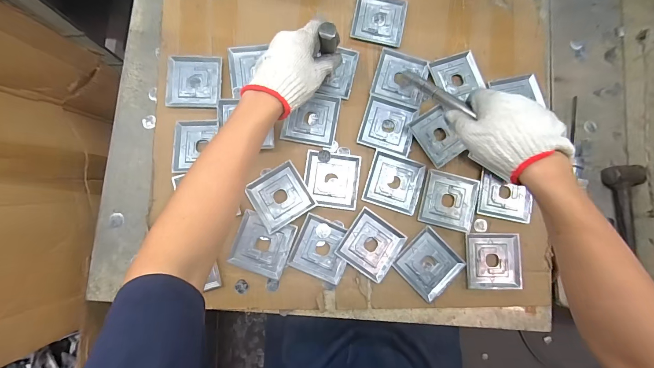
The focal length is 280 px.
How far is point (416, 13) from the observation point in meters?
0.524

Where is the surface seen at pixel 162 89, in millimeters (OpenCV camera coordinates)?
(-280, -161, 481)

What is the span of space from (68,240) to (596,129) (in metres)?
0.980

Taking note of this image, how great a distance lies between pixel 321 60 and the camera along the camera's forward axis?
0.402m

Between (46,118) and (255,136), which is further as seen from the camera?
(46,118)

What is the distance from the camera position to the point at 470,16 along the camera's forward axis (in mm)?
524

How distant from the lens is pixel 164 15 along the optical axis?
0.496 m

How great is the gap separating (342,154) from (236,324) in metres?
0.937

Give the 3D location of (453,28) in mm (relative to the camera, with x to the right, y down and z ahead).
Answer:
(233, -285, 520)

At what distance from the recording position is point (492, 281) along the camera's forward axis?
458 millimetres

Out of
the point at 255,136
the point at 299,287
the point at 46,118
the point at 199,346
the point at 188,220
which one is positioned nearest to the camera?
the point at 199,346

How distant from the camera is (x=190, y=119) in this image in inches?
18.73

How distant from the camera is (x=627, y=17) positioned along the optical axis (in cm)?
53.9

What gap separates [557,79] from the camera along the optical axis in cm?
52.3

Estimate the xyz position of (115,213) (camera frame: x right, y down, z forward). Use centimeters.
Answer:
(-34.5, 4.9, 46.3)

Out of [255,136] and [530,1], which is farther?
[530,1]

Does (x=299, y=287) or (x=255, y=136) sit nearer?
(x=255, y=136)

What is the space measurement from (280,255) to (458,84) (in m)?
0.426

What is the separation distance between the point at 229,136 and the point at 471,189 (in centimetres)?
38.8

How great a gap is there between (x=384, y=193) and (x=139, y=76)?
46.6 cm

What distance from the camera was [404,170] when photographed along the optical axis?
0.478 meters

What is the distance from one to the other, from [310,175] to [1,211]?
47.2 centimetres

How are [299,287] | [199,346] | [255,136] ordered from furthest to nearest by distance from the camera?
[299,287] > [255,136] > [199,346]
